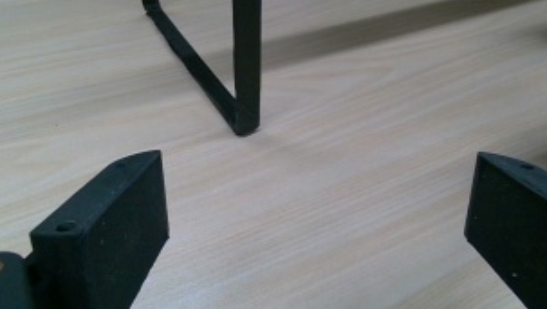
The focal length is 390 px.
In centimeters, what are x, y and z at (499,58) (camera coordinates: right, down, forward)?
(14.5, -6.1, 24.6)

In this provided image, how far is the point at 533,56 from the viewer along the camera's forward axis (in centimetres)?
24.8

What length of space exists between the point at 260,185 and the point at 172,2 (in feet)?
0.768

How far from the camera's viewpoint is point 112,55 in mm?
264

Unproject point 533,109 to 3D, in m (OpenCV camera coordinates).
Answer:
(0.136, -0.024, 0.200)

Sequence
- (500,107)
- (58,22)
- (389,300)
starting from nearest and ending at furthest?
(389,300) → (500,107) → (58,22)

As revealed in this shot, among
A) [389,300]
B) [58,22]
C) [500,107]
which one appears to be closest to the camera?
[389,300]

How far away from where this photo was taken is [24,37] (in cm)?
28.8

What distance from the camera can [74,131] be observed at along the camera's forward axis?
0.647 ft

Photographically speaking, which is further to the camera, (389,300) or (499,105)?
(499,105)

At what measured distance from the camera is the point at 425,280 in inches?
5.00

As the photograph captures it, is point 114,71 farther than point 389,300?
Yes

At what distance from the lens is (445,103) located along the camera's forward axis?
0.676ft

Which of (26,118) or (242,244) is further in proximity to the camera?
(26,118)

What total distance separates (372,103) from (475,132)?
0.172ft

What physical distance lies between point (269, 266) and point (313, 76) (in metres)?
0.133

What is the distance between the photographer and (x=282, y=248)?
139mm

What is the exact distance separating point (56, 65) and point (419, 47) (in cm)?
23.8

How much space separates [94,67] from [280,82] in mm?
121

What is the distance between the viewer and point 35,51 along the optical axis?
0.886 ft

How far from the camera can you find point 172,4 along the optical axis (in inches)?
13.00

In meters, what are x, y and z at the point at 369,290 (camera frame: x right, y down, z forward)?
(0.031, 0.044, 0.125)

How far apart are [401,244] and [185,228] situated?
0.079 m
